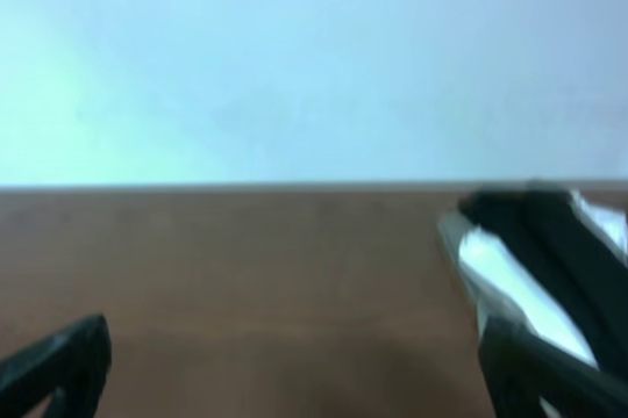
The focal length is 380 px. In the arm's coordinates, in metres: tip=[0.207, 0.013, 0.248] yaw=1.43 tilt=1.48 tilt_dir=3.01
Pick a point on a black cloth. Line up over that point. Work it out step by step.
Black cloth: at (615, 305)
Spot straight below the gripper: below the picture
Gap right in the picture ≈ 0.302 m
Gap up in the picture ≈ 0.208 m
Picture right, in the arm's axes = (cos(yaw), sin(yaw)) = (cos(1.43), sin(1.43)) = (0.140, 0.990)
Picture up, in the arm's axes = (-sin(yaw), cos(yaw)) = (-0.990, 0.140)
Move = gap right × picture right + gap up × picture up = 0.302 × (0.140, 0.990) + 0.208 × (-0.990, 0.140) = (-0.164, 0.328) m
Target = tip + move = (0.207, 0.013) + (-0.164, 0.328) = (0.043, 0.341) m
Distance to move = √((-0.164)² + 0.328²) = 0.367 m
Lined up to begin with (within 0.02 m)? 0.367 ≥ 0.02, so no
